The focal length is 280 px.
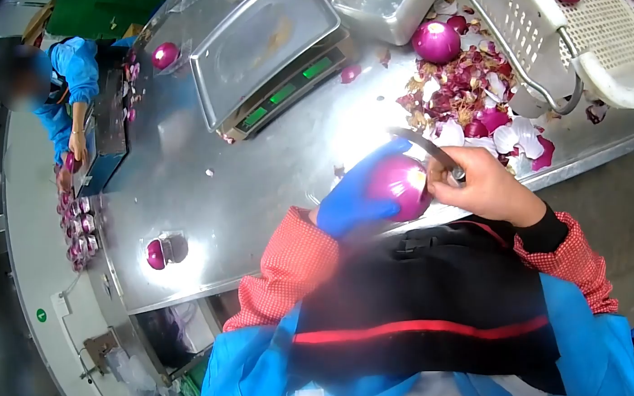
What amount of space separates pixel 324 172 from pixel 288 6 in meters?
0.347

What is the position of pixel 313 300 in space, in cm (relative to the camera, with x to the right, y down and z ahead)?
(-0.6, 11.1, 29.0)

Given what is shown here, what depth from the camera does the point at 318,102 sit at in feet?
1.805

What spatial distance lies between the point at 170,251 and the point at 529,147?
100.5cm

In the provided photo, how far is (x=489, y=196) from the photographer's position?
0.241 m

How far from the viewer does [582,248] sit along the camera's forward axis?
189mm

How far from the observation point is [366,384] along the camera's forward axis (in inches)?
6.46

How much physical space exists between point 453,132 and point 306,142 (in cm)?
29.4

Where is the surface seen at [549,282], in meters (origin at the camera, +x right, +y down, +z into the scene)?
(0.219, 0.080, 0.187)

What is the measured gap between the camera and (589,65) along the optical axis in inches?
4.73

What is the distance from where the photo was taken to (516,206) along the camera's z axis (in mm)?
232

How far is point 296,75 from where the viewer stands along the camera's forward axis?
1.621 feet

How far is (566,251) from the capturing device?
19.9 centimetres

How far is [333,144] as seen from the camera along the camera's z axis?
54.5 cm

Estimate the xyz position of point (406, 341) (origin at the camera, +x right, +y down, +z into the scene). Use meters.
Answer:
(0.064, 0.109, 0.182)

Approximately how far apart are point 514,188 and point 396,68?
1.104ft
